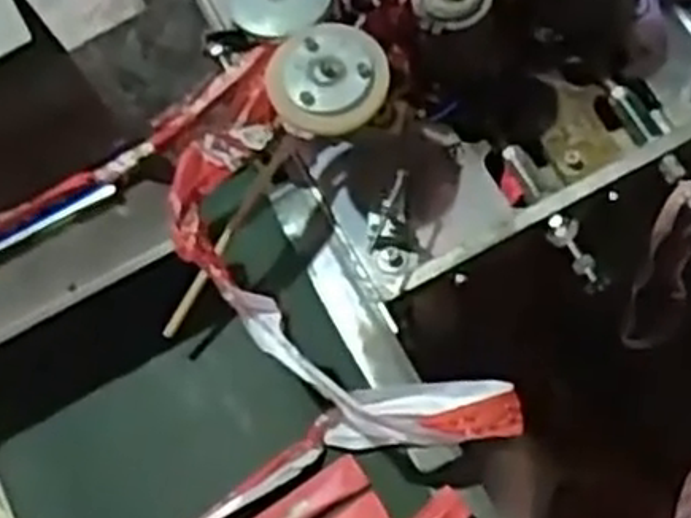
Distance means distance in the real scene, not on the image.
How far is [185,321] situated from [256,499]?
16.0 centimetres

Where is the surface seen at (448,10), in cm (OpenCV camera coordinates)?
(8.0, -18.9, 80.2)

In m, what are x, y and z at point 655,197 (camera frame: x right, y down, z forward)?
(0.263, -0.053, 0.861)

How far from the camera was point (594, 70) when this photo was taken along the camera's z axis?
2.952 ft

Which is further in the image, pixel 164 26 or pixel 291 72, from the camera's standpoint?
pixel 164 26

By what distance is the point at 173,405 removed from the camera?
34.69 inches

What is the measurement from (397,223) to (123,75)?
0.259m

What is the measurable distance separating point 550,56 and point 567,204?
14.0 cm

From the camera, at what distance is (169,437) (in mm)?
879

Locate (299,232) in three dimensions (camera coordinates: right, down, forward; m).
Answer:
(-0.038, -0.022, 0.919)

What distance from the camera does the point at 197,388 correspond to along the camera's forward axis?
0.883 m

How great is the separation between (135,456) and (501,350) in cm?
55.6

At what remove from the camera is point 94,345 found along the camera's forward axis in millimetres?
863

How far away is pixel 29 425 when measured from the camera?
2.856 ft

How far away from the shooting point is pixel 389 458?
0.803m

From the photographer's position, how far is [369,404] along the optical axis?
0.800m

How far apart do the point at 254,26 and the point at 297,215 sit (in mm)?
162

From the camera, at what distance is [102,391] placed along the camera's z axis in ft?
2.866

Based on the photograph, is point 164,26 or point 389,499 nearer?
point 389,499

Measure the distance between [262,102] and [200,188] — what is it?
8.3 cm
